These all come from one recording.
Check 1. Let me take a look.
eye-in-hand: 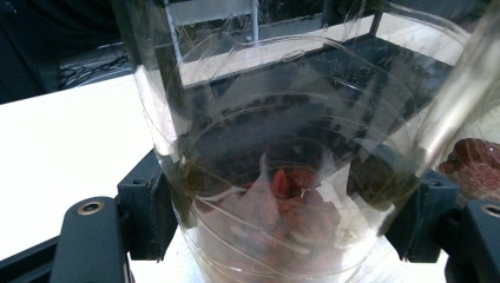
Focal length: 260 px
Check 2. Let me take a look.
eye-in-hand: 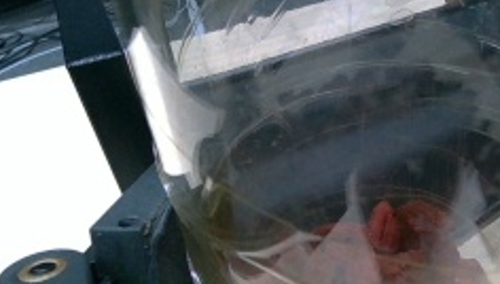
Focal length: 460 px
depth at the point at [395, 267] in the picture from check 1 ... 168 mm
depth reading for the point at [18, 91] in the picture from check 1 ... 1264 mm
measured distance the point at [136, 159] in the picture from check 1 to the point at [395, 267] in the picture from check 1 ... 234 mm
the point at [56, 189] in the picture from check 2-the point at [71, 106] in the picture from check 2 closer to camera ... The point at [56, 189] in the picture from check 2
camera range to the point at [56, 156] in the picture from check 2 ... 315 mm
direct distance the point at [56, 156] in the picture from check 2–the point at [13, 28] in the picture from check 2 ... 1910 mm
